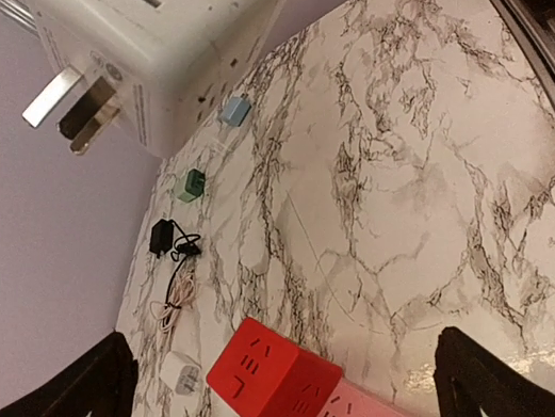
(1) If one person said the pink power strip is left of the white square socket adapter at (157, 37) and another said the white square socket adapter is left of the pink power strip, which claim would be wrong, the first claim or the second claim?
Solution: the first claim
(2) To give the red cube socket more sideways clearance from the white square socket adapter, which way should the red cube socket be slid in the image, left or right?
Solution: right
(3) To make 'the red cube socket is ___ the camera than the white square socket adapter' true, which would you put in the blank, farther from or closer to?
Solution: farther from
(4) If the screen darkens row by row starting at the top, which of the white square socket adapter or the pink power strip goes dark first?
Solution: the white square socket adapter
